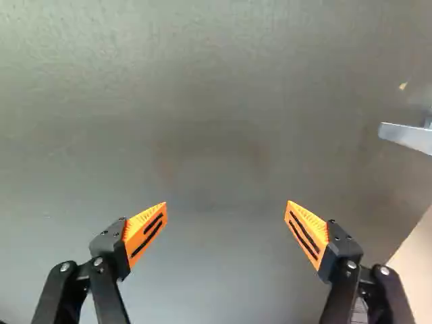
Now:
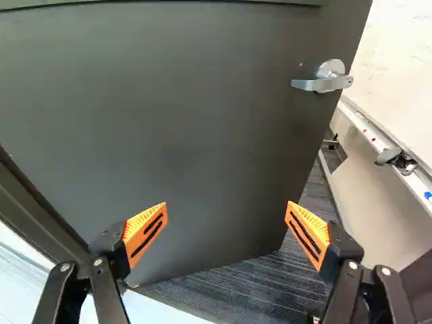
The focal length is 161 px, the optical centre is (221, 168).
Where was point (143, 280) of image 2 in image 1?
out of view
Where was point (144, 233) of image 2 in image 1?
on the gripper
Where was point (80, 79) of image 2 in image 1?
out of view
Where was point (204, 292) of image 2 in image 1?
out of view
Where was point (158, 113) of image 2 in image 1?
[109, 167]
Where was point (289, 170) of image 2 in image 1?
hidden
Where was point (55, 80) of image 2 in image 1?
out of view
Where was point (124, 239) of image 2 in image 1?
on the gripper
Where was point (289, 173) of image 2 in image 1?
hidden
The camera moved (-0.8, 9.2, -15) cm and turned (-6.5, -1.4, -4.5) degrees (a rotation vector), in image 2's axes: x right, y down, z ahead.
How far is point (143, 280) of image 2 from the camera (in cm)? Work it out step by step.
In image 1: out of view, so can't triangulate
Depth ≈ 86.2 cm
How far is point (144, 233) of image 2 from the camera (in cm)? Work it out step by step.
In image 1: it moves with the camera, so can't triangulate
Depth ≈ 14.6 cm
